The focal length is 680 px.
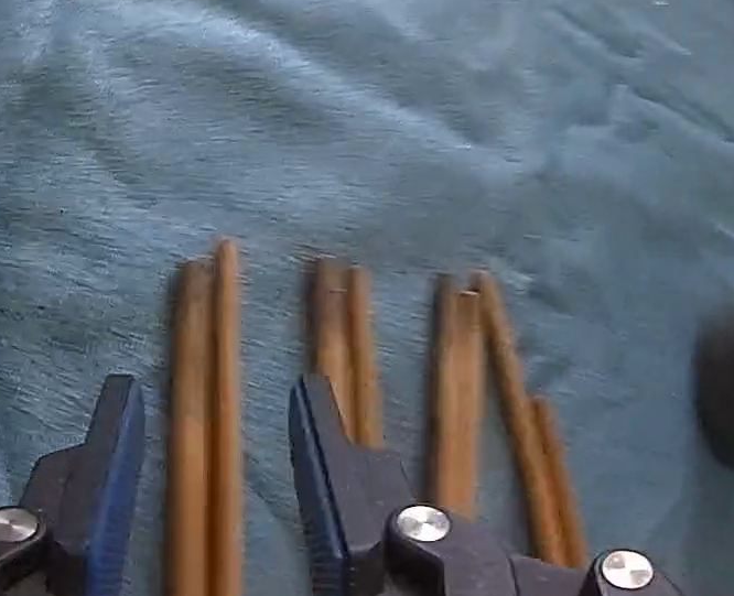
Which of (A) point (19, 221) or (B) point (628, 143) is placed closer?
(A) point (19, 221)

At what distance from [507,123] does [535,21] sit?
0.068 metres

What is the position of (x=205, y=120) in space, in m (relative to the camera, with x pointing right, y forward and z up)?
(-0.043, 0.174, 0.048)

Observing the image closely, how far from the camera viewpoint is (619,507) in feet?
0.733

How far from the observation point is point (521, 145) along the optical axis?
0.241 meters

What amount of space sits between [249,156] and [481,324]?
0.281 feet

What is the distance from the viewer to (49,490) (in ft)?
0.283

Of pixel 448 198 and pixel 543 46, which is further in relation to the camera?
pixel 543 46

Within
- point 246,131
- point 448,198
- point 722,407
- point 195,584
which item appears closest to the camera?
point 195,584

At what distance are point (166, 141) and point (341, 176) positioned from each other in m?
0.052

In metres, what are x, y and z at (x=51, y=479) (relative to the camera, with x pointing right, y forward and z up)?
(-0.045, 0.089, -0.028)

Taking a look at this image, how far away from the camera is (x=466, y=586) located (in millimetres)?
73

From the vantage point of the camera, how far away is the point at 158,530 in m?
0.141

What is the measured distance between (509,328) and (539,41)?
133mm

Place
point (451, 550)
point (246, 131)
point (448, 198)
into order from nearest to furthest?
1. point (451, 550)
2. point (246, 131)
3. point (448, 198)

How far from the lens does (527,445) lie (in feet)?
0.660

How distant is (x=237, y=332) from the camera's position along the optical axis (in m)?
0.161

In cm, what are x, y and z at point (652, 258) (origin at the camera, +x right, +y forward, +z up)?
(12.3, 27.0, 1.4)

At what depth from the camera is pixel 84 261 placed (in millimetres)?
147

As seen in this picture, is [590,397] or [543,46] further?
[543,46]

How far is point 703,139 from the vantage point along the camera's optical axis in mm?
330

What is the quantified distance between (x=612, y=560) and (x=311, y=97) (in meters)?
0.158

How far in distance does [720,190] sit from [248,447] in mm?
289
